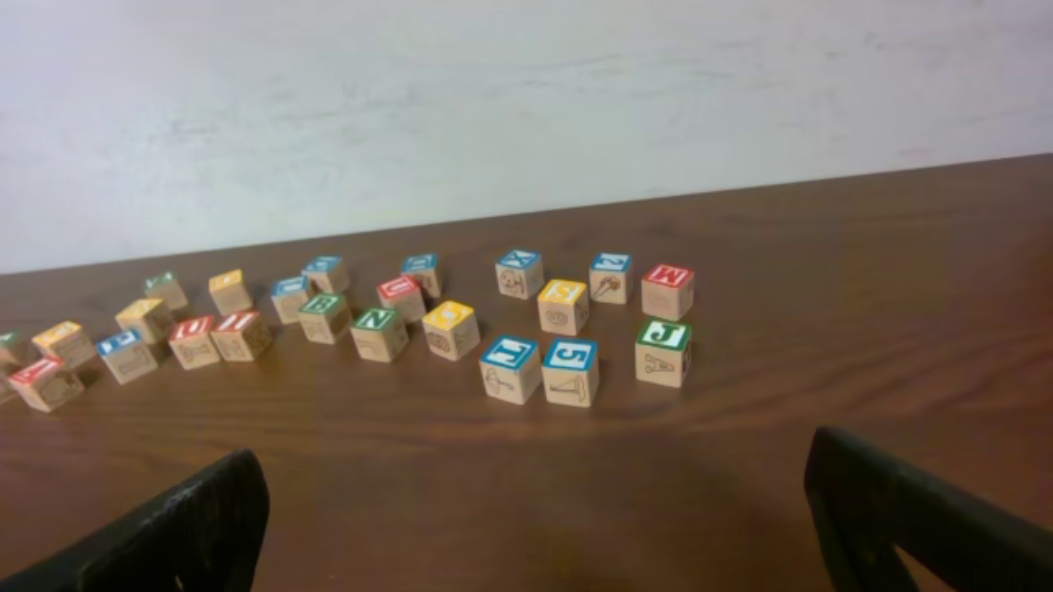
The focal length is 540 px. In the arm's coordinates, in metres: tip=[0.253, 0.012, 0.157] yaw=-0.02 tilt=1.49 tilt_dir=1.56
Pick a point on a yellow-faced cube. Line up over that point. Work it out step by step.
Yellow-faced cube: pixel (451, 328)
Where the gripper would land: below the image
Gap right in the image ≈ -0.069 m
Gap up in the image ≈ 0.259 m
Image right, in the arm's axes = (cos(yaw), sin(yaw)) = (cos(-0.02), sin(-0.02)) = (1.000, -0.020)
Image up, in the arm's axes = (-sin(yaw), cos(yaw)) = (0.020, 1.000)
Move = gap right × image right + gap up × image up = -0.069 × (1.000, -0.020) + 0.259 × (0.020, 1.000) = (-0.064, 0.260) m
Target = tip + move = (0.253, 0.012) + (-0.064, 0.260) = (0.189, 0.272) m
Length of the move = √((-0.064)² + 0.260²) = 0.268 m
Already lined up (within 0.02 m)? 0.268 ≥ 0.02, so no
